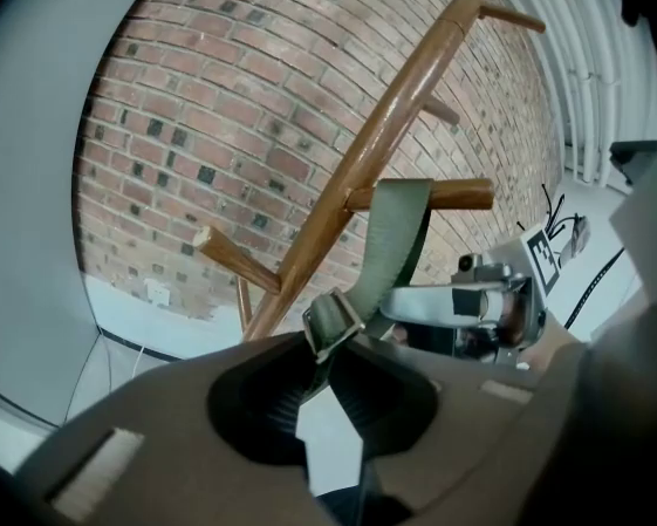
Input: How far does the camera sit from the peg at [458, 195] (cm)?
Output: 8.1
Input: From the camera's point of view, is the spot at pixel [385, 354] more than 12 centimetres away? Reply YES or NO.
Output: NO.
Input: Range to the spot at pixel [267, 246] (cm)?
Output: 50.4
Input: For this image, is the camera closer to the spot at pixel [307, 200] or not, when compared with the spot at pixel [317, 234]? Reply YES or NO.
Output: NO.
Input: Which is at less depth: the spot at pixel [357, 342] or the spot at pixel [157, 220]?
Output: spot at pixel [357, 342]
Input: Guess how far the spot at pixel [206, 117] is from the lens. Give it in cm.
Output: 26.9
Input: Give me the direct distance from the spot at pixel [157, 220] to the peg at [458, 195]. Give it in cm.
Output: 61.8
Input: Next, the distance between the spot at pixel [206, 117] and the spot at pixel [385, 354]. Give it in cm.
Output: 51.3
